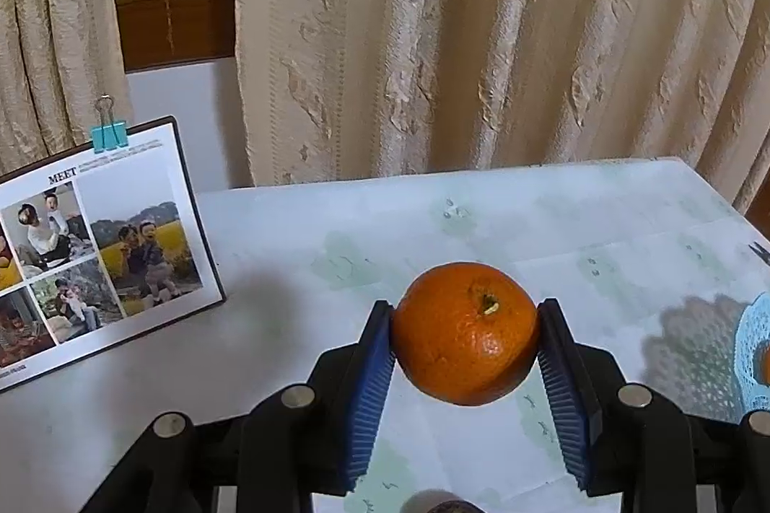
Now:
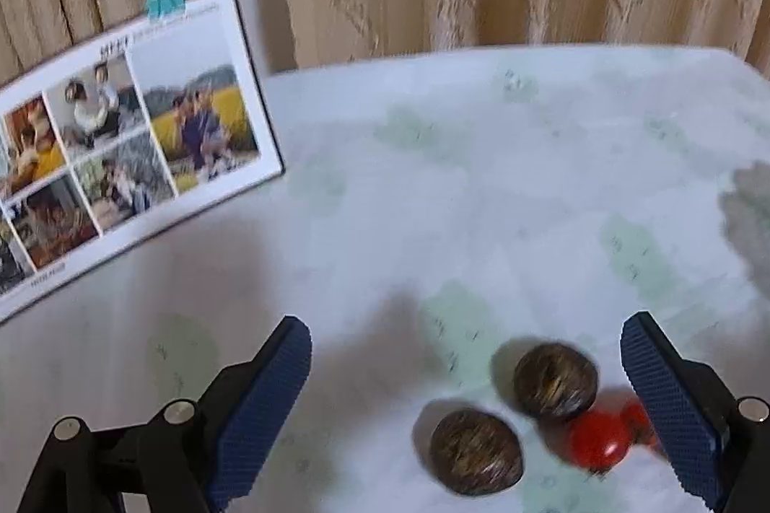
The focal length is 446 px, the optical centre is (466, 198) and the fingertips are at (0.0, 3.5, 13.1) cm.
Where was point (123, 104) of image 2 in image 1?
[72, 232]
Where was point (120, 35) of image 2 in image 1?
[67, 165]
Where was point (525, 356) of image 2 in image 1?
[430, 512]
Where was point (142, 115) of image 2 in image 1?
[90, 244]
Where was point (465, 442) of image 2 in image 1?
out of view
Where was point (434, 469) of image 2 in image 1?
out of view
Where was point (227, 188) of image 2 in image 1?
[171, 313]
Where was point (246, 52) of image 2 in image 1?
[187, 189]
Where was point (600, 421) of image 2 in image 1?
out of view
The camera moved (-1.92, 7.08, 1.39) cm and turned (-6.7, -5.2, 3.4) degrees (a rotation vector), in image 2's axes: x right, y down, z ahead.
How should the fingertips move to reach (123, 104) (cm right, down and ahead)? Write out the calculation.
Same point in image 1: (72, 232)
Lens distortion: too large to triangulate
Estimated depth ~ 21.6 cm
Right of the camera ~ -21.9 cm
Down from the camera ~ -6.0 cm
Offset = (right, down, depth) - fingertips = (-21.9, -6.0, 21.6) - (0.0, 3.5, 13.1) = (-21.9, -9.5, 8.5) cm
Between the fingers? no
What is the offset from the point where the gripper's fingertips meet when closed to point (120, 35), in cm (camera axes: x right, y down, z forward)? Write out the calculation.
Same point in image 1: (67, 165)
Lens distortion: too large to triangulate
Estimated depth ~ 20.0 cm
Right of the camera ~ -21.5 cm
Down from the camera ~ -10.1 cm
Offset = (right, down, depth) - fingertips = (-21.5, -10.1, 20.0) - (0.0, 3.5, 13.1) = (-21.5, -13.6, 6.9) cm
Between the fingers? no
